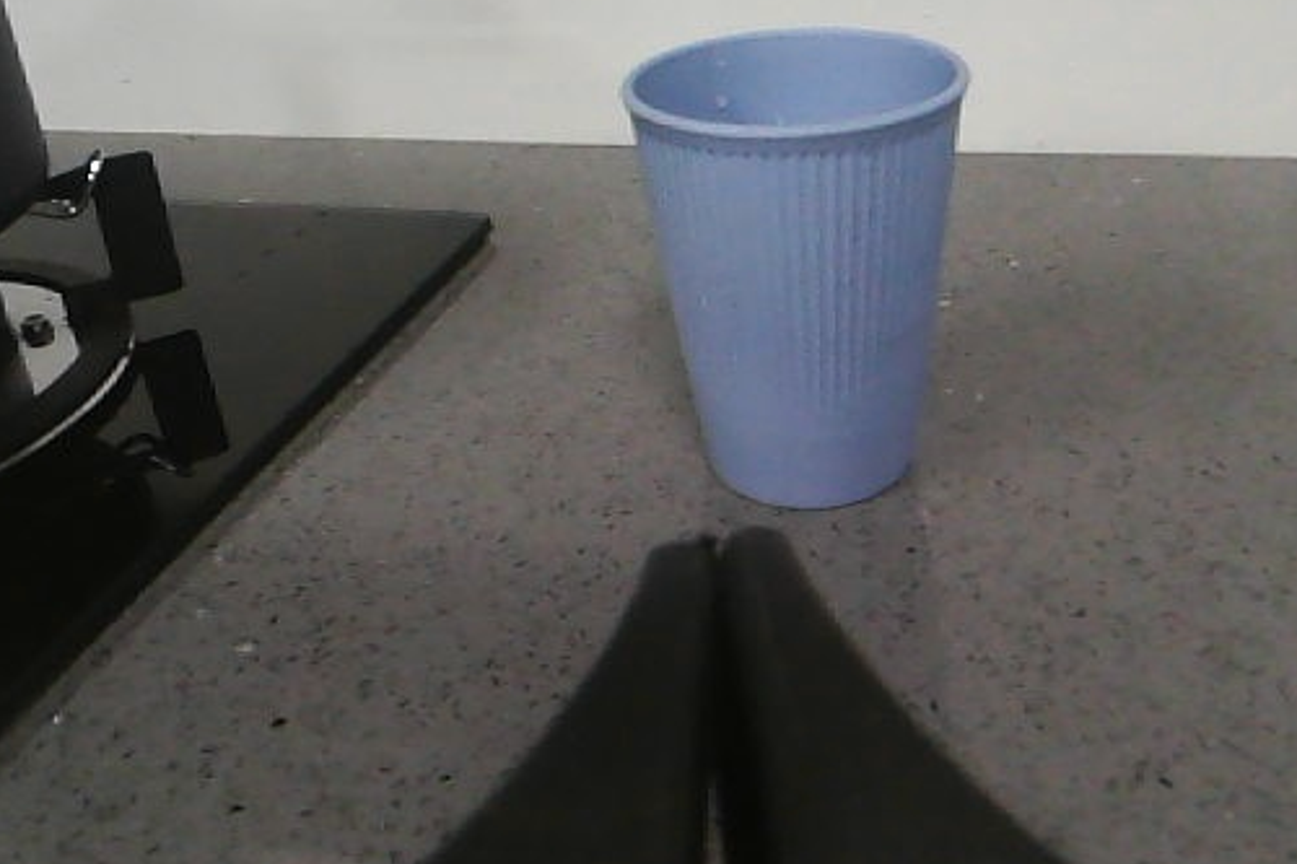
Q: Length of the cup (longest side) (cm)? Return JSON.
A: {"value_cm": 12.2}
Q: How far should the jaws open to grab the cup (cm)? Return JSON.
A: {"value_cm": 6.3}
